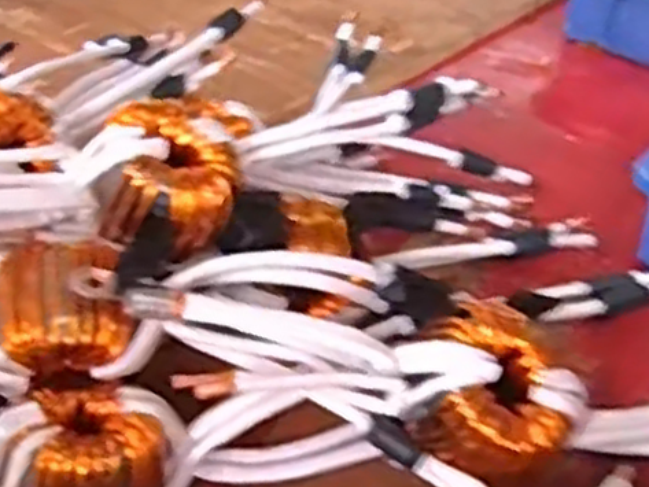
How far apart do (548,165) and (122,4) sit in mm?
460

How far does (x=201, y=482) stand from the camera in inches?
19.45

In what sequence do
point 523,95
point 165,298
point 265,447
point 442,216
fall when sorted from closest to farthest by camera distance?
point 165,298
point 265,447
point 442,216
point 523,95

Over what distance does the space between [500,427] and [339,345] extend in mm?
85

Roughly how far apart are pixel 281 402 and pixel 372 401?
4.5 centimetres

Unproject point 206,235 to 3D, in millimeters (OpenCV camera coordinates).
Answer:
(-62, -4, 495)

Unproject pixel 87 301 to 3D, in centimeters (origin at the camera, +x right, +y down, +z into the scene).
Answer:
(-11.4, 2.8, 45.0)

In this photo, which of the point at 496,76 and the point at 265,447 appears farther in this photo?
the point at 496,76

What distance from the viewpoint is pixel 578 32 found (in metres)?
0.97

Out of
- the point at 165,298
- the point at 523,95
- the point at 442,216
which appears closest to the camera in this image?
the point at 165,298

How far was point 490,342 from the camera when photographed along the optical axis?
1.663 feet

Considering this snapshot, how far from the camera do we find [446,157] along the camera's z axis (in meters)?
0.71

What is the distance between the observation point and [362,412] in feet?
1.58

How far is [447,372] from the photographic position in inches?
19.28

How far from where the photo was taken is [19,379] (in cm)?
45.8

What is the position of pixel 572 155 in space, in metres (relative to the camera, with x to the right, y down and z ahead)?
(0.198, -0.073, 0.818)

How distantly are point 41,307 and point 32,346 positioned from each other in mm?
23

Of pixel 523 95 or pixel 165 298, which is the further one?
pixel 523 95

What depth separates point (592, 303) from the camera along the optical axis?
0.64 m

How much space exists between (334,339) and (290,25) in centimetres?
50.2

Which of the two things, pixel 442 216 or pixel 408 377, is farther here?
pixel 442 216

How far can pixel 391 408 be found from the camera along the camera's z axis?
1.623 ft

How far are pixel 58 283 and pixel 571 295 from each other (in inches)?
13.71
